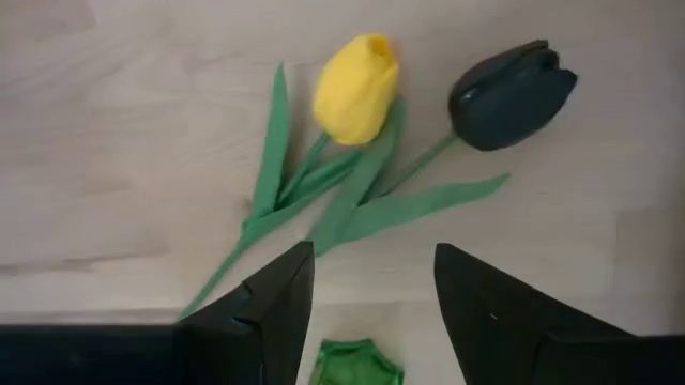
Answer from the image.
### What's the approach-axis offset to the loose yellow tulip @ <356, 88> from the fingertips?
4.7 cm

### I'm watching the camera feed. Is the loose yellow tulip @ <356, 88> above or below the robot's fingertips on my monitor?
above

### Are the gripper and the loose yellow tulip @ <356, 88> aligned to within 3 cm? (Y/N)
N

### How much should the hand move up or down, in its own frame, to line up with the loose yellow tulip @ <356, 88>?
up by 4.7 cm

